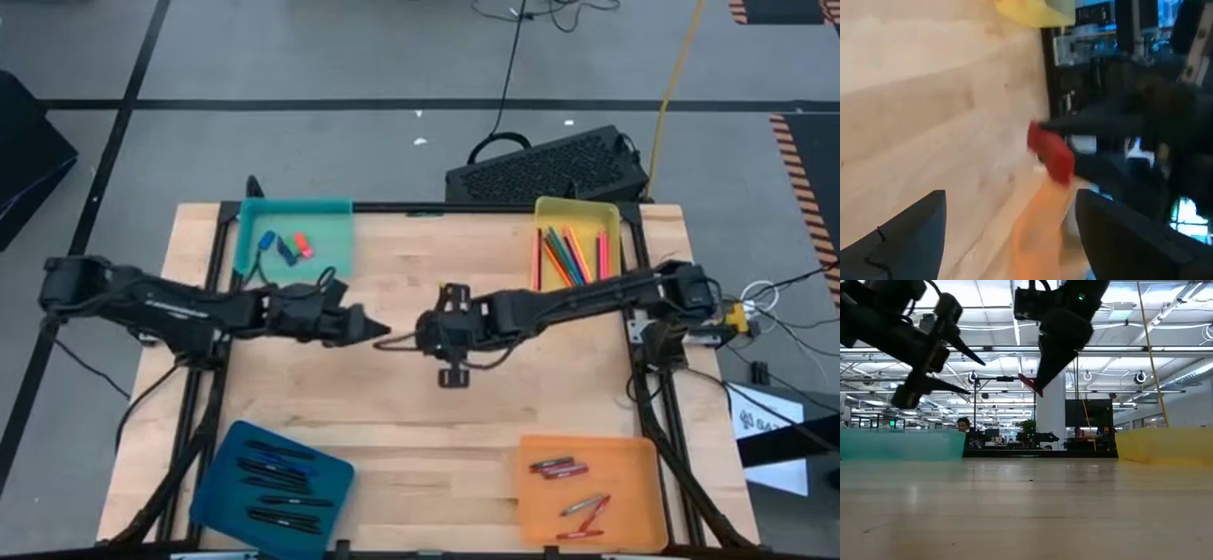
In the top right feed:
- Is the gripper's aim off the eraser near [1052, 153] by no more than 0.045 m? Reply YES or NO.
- YES
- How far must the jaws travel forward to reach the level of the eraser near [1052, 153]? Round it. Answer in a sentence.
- The approach-axis offset between the TCP and the eraser near [1052, 153] is 6 cm.
